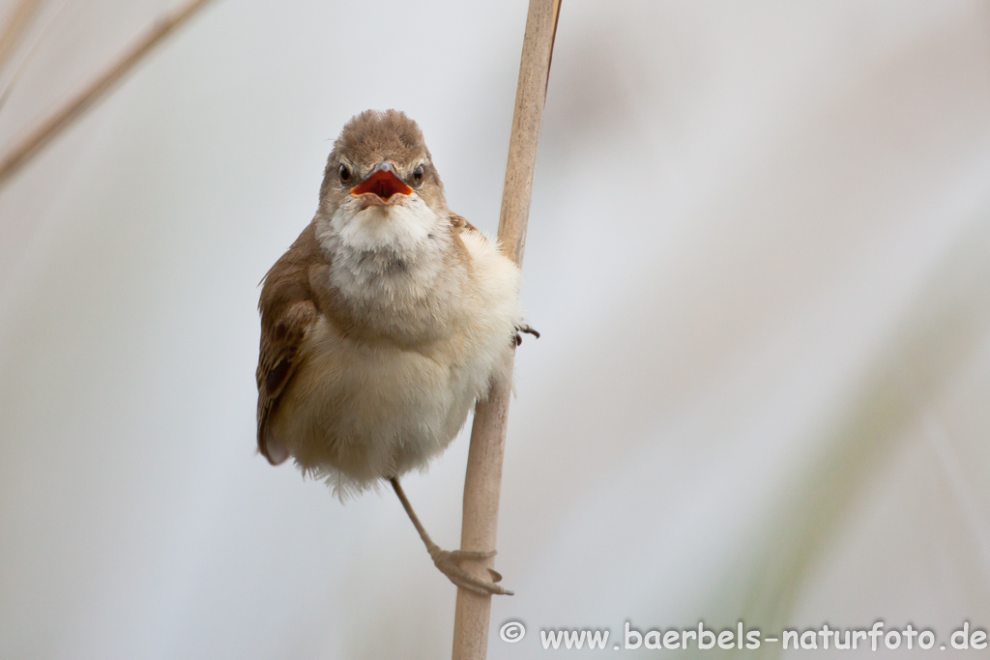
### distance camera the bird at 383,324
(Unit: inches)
7.6 inches

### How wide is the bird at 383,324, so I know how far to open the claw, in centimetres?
5.7 centimetres

